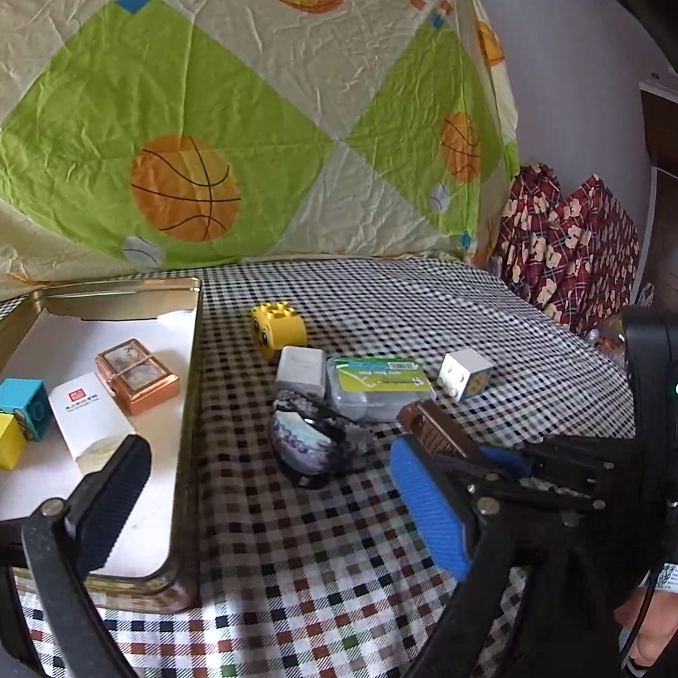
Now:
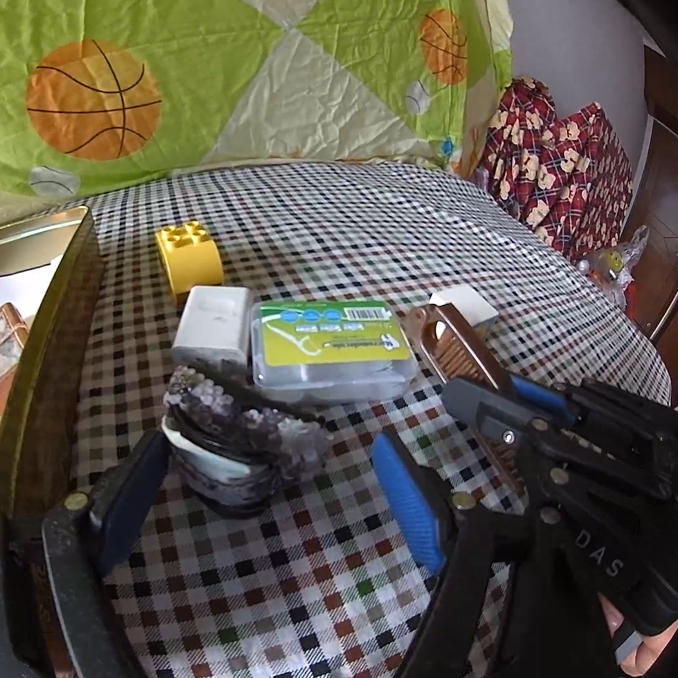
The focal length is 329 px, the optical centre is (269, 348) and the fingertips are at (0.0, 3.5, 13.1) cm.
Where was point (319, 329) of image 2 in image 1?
[373, 373]
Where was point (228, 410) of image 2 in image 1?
[315, 415]
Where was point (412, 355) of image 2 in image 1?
[432, 389]
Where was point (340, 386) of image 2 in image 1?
[386, 406]
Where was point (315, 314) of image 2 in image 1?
[370, 365]
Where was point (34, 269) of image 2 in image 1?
[140, 320]
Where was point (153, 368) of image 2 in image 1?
[258, 396]
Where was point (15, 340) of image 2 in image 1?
[151, 364]
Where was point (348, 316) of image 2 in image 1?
[390, 367]
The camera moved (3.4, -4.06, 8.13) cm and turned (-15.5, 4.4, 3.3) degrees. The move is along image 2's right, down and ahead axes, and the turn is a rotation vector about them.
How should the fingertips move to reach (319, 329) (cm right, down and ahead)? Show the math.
In image 1: (373, 373)
Lens distortion: small
Without the rotation = (373, 373) rotated by (15.5, -4.4, -3.3) degrees = (346, 278)
Shift in y = 278 - 329 = -51 px
Pixels from centre = 278 - 348 = -70 px
Depth = (focal length · move down - pixels from centre · move ahead) / shift = (329 · (-4.06) - (-70) · 8.13) / (-51) = (-1335.74 - (-569.1)) / (-51) = -766.64 / (-51) = 15.0 cm
Right of the camera = (x - centre x) · depth / focal length = (319 - 269) · 15.0 / 329 = 2.3 cm
Down from the camera = (y - centre y) · depth / focal length = (329 - 348) · 15.0 / 329 = -0.9 cm
From the fingertips = (right, down, depth) - fingertips = (2.3, -0.9, 15.0) - (0.0, 3.5, 13.1) = (2.3, -4.4, 1.9) cm
Between the fingers? no
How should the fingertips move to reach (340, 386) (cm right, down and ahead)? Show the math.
In image 1: (386, 406)
Lens distortion: small
Without the rotation = (386, 406) rotated by (15.5, -4.4, -3.3) degrees = (358, 310)
Shift in y = 310 - 386 = -76 px
Pixels from centre = 310 - 348 = -38 px
Depth = (focal length · move down - pixels from centre · move ahead) / shift = (329 · (-4.06) - (-38) · 8.13) / (-76) = (-1335.74 - (-308.94)) / (-76) = -1026.8 / (-76) = 13.5 cm
Right of the camera = (x - centre x) · depth / focal length = (340 - 269) · 13.5 / 329 = 2.9 cm
Down from the camera = (y - centre y) · depth / focal length = (386 - 348) · 13.5 / 329 = 1.6 cm
From the fingertips = (right, down, depth) - fingertips = (2.9, 1.6, 13.5) - (0.0, 3.5, 13.1) = (2.9, -1.9, 0.4) cm
Between the fingers? maybe
